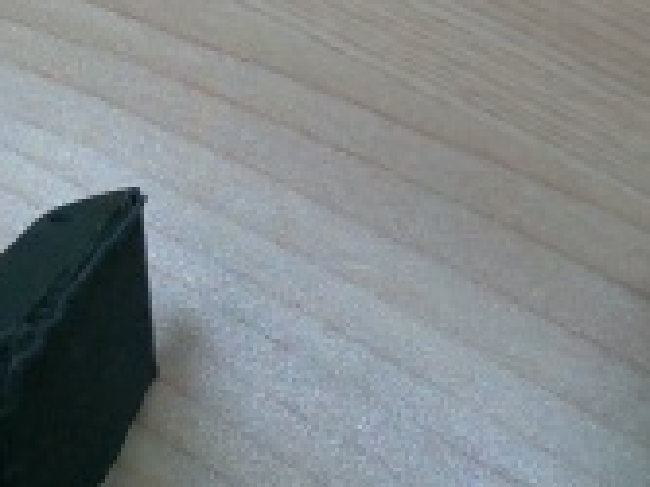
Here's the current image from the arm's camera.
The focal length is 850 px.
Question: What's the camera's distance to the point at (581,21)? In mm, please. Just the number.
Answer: 127

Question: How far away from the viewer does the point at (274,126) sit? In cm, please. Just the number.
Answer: 12.2

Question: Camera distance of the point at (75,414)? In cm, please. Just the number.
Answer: 7.5

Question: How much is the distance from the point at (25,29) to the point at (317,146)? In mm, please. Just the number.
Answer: 51

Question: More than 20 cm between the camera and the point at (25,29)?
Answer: No.

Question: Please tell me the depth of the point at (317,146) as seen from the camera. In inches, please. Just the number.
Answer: 4.7

